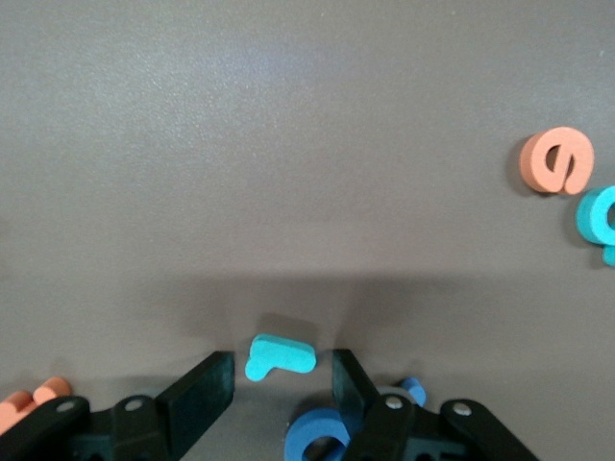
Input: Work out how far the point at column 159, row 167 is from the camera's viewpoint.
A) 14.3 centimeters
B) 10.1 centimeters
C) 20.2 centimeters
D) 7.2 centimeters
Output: A)
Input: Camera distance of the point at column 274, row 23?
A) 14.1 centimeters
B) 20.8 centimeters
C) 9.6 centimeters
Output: A)
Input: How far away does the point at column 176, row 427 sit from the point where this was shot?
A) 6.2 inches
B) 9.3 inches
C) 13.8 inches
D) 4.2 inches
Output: D)
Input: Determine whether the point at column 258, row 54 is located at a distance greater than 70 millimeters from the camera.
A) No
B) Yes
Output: B)
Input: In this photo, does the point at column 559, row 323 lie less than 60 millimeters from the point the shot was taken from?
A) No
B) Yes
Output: A)
